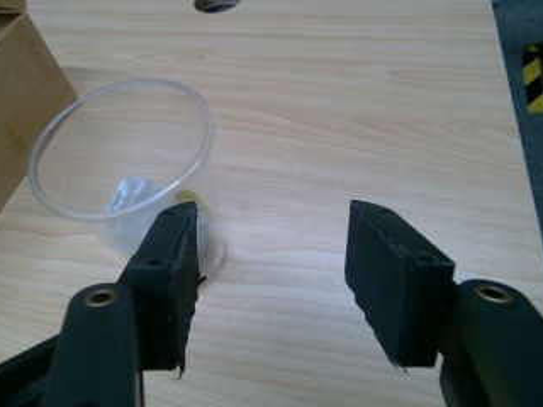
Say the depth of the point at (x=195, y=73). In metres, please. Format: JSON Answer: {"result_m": 0.306}
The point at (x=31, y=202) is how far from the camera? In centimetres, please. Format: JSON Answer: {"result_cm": 23.8}
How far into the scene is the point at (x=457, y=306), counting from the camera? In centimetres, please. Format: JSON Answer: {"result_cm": 7.0}
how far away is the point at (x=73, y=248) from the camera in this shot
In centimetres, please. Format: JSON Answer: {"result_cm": 21.5}
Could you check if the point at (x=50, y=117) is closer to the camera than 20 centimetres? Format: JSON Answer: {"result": false}
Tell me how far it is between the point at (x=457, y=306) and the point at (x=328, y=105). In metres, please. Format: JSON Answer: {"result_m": 0.223}
